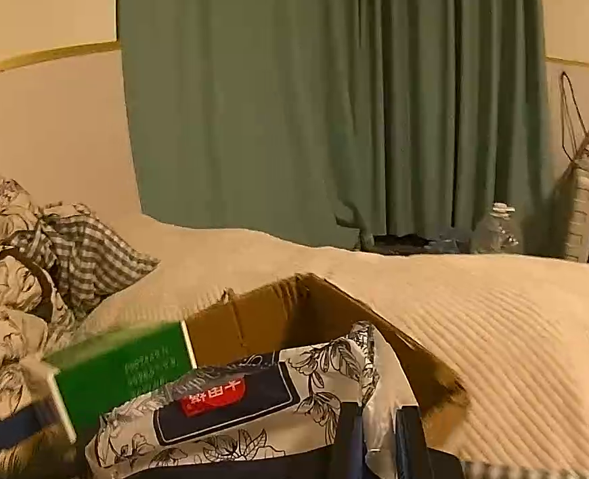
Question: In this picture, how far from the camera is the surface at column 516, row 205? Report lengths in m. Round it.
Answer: 2.0m

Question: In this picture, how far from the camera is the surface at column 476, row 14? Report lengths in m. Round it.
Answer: 1.8m

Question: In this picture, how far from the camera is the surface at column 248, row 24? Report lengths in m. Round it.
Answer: 1.3m

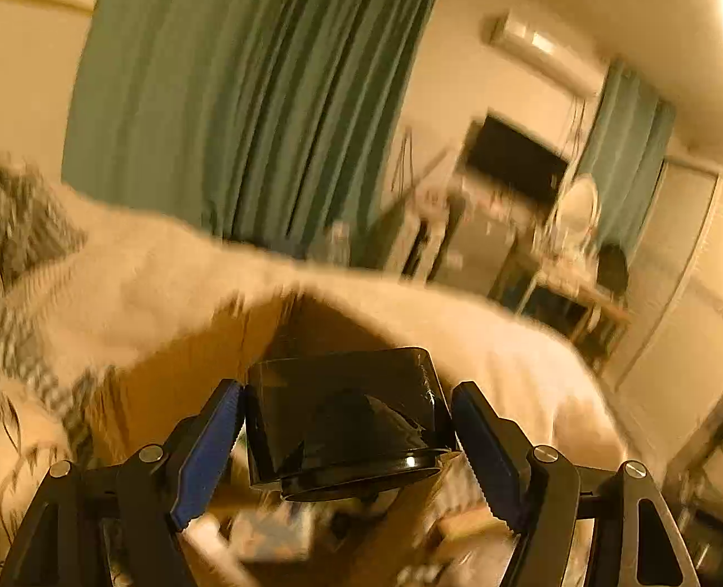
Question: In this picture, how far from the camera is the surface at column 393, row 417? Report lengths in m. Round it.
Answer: 0.1m

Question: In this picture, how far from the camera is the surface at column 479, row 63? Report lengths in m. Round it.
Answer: 1.8m

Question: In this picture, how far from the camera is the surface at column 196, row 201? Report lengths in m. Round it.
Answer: 1.6m

